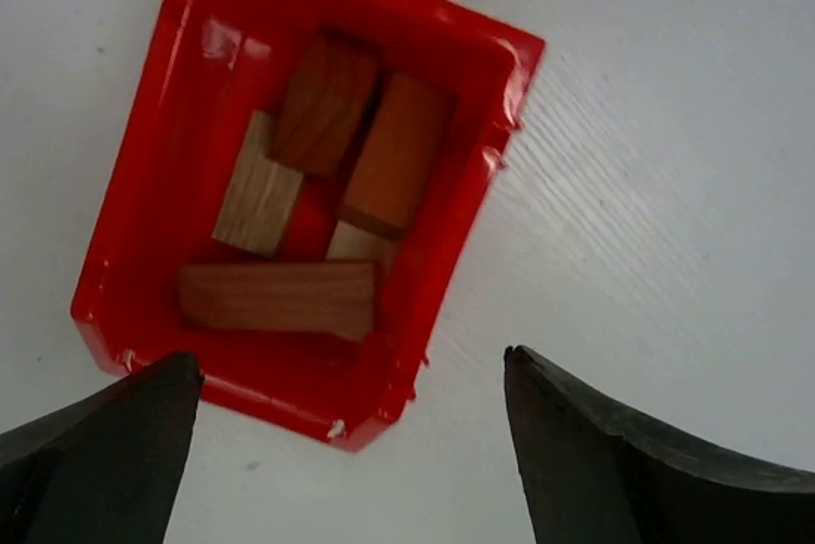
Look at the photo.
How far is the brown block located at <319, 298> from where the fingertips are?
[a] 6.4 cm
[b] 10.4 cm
[b] 10.4 cm
